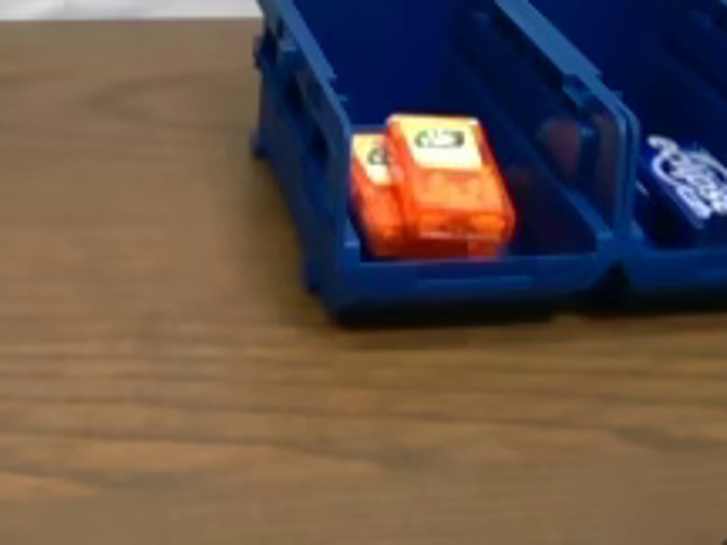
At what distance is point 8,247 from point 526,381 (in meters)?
0.196

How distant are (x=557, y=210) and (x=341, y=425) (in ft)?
0.372

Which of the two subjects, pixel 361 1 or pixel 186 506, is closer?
pixel 186 506

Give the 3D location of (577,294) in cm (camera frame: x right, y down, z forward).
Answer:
(7.3, 0.7, 41.0)

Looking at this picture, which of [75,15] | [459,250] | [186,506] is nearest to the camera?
[186,506]

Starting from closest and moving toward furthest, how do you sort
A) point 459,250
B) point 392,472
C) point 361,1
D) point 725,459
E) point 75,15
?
point 392,472, point 725,459, point 459,250, point 361,1, point 75,15

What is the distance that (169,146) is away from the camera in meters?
0.489

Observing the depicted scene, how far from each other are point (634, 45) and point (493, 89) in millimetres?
104

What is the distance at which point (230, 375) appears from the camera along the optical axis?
37.0 cm

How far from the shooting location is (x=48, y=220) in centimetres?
42.7

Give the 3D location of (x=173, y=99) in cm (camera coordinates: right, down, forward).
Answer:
(-9.3, -8.5, 52.4)

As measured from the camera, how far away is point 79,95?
51.4cm

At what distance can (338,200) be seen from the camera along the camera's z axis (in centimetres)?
36.8

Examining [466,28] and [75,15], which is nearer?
[466,28]

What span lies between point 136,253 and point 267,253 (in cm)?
5.1

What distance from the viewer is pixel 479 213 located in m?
0.396

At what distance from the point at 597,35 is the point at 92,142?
23.4 cm

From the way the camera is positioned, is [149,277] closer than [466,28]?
Yes

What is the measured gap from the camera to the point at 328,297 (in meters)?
0.385

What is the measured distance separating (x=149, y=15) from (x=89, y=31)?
1.38 inches

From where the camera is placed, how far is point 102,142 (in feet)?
1.577

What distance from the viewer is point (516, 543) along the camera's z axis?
0.332 meters

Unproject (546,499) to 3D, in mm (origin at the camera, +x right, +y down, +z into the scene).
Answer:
(52, 67, 348)
